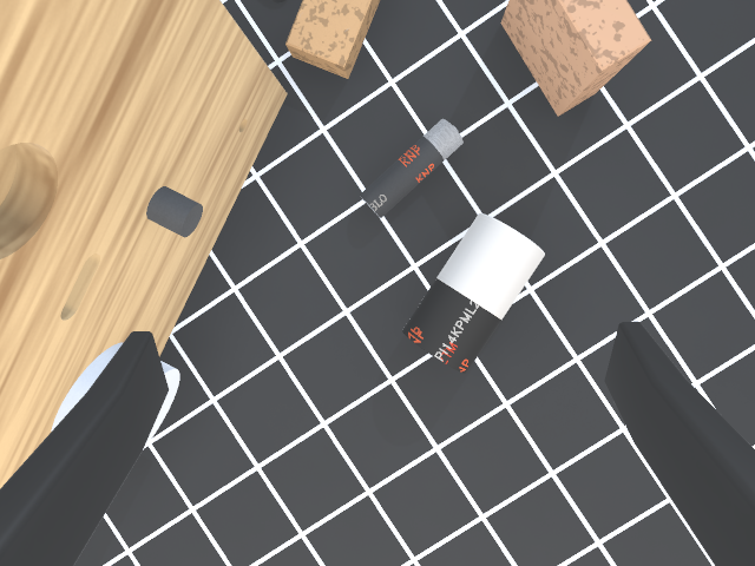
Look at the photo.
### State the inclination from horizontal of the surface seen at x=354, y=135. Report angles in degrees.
approx. 0°

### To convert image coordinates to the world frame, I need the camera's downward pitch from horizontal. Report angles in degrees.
approx. 86°

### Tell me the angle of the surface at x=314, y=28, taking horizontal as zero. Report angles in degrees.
approx. 0°

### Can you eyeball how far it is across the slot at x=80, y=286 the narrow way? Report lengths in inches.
approx. 0.3 inches

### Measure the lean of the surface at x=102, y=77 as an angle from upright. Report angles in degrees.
approx. 0°

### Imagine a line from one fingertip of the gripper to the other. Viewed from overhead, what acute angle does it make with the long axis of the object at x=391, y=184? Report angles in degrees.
approx. 41°

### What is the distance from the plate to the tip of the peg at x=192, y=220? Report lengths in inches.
approx. 0.5 inches

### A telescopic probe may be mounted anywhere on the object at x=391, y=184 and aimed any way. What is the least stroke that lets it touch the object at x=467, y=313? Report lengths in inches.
approx. 1.1 inches

